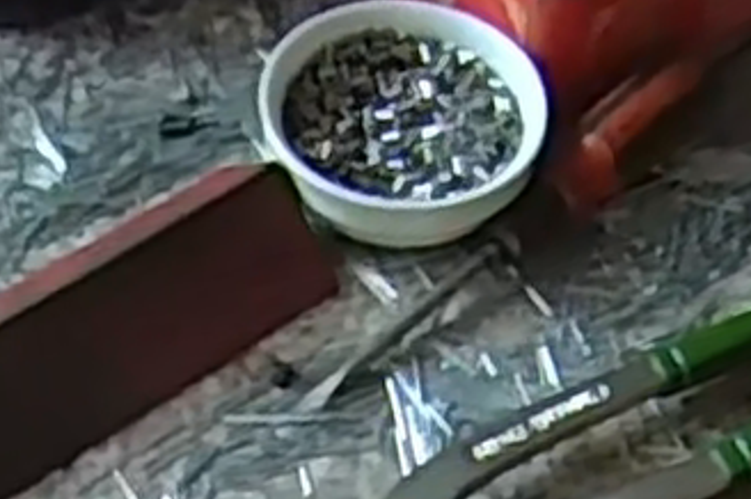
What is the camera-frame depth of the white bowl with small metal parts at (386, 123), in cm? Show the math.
Edges: (258, 121), (549, 121)
Physical size parallel to the image plane ≈ 7.6 cm
Size in the image = 549 - 258 = 291 px
Focal length ≈ 1580 px
Depth = focal length · physical size / size in the image = 1580 · 7.6 / 291 = 41.3 cm
